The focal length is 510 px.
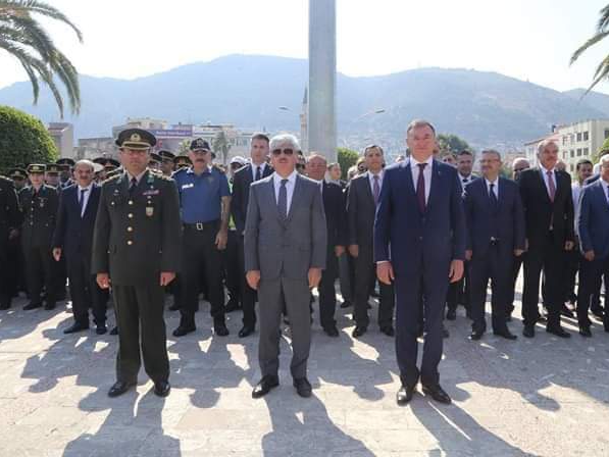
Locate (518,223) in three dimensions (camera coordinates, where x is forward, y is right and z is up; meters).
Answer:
(5.66, 2.38, 0.05)

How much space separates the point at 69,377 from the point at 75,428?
119cm

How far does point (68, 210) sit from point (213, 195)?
1914mm

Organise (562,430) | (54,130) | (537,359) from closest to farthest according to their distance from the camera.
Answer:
1. (562,430)
2. (537,359)
3. (54,130)

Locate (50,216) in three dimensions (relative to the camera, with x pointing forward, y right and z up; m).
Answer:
(7.44, -3.63, 0.17)

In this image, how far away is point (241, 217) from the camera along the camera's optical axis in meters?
5.80

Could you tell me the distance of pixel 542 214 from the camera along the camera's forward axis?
587 centimetres

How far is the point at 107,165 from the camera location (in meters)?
8.06

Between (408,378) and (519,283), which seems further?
(519,283)

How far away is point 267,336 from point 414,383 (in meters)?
1.24

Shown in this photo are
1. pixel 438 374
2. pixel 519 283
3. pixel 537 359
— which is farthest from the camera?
pixel 519 283

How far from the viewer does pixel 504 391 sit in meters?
4.13

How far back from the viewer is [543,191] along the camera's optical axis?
5.86m

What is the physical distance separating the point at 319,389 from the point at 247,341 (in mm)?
1698

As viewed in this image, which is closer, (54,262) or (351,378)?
(351,378)

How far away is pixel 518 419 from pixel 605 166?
3.66 meters

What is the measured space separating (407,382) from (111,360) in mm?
2926

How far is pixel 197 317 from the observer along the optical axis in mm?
6885

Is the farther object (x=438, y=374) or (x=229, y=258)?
(x=229, y=258)

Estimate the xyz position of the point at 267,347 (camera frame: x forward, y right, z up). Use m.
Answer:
(4.24, -0.30, -0.98)

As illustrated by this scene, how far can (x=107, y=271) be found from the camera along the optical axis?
4363 millimetres

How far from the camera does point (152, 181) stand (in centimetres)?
428

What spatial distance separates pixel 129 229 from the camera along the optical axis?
165 inches
